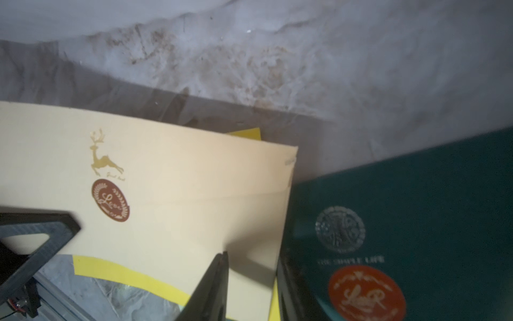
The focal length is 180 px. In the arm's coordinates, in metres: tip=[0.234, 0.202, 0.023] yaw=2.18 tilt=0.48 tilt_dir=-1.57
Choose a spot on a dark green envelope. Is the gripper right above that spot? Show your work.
Dark green envelope: at (402, 207)
Spot straight below the gripper: (254, 260)
Error right in the picture ≈ 0.061 m
Error up in the picture ≈ 0.037 m
Picture right, in the arm's axes = (cos(yaw), sin(yaw)) = (cos(2.18), sin(2.18)) = (-0.572, 0.820)
Picture up, in the arm's axes = (-sin(yaw), cos(yaw)) = (-0.820, -0.572)
Move = error right · picture right + error up · picture up = 0.061 · (-0.572, 0.820) + 0.037 · (-0.820, -0.572) = (-0.065, 0.029) m
Goal = tip + move = (0.234, 0.202) + (-0.065, 0.029) = (0.169, 0.231) m
Distance to move = √((-0.065)² + 0.029²) = 0.071 m
Lined up (within 0.02 m)? 0.071 ≥ 0.02, so no
